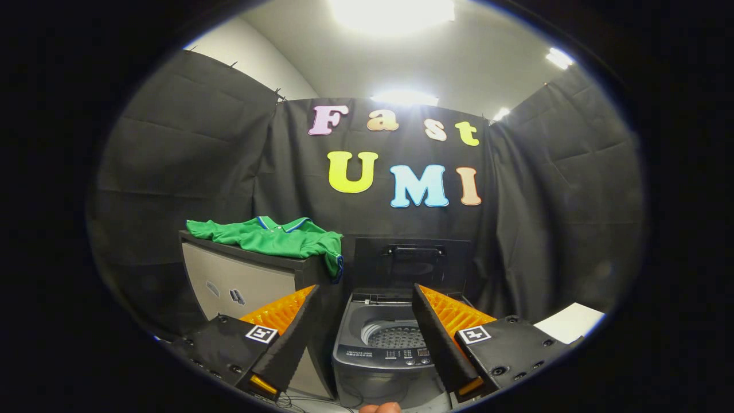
Input: Is it the spot at (358, 159) or the green polo shirt at (269, 236) that's closer to the camera?
Output: green polo shirt at (269, 236)
Input: Check which of the spot at (336, 144) and the spot at (468, 314) is farther from the camera.
Output: spot at (336, 144)
Input: how far between the green polo shirt at (269, 236) and the spot at (388, 342)
In inches, please. Leave out the unit.
Output: 16.9
Input: What's the camera's distance to the spot at (492, 268)? In inches, please. Leave out the unit.
Output: 38.9
Input: Find the difference in distance from the camera, the spot at (360, 211) versus the spot at (388, 342). In inches, please. Leave out the unit.
Output: 28.9
Input: What's the distance to the spot at (277, 172) from the camera position? In inches, please. Leave out the unit.
Output: 40.6
Input: Estimate, in the real 3D scene, the distance from the spot at (358, 159) to the spot at (492, 268). In inches, please. Leave out the unit.
Output: 48.7
